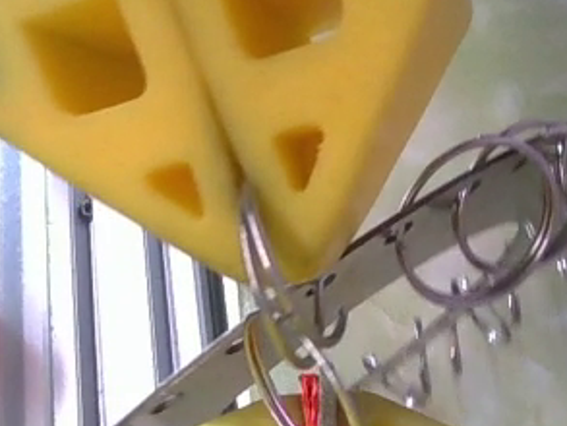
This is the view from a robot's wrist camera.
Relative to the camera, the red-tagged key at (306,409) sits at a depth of 0.083 meters.
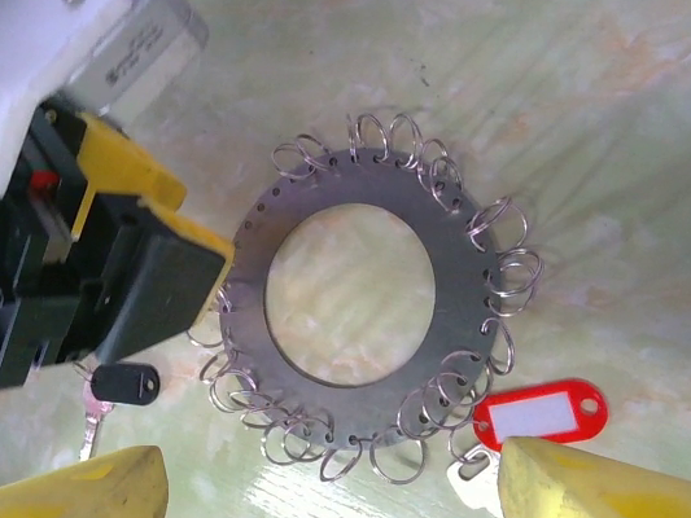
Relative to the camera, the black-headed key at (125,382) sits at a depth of 0.278 meters.
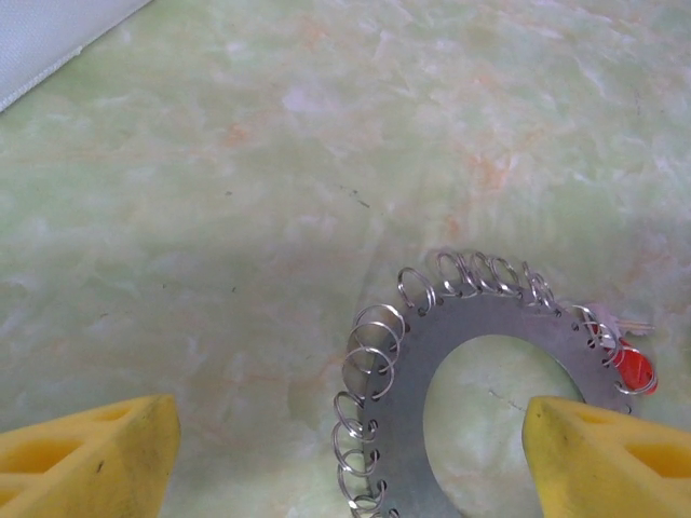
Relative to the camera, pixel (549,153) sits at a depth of 0.270 meters.
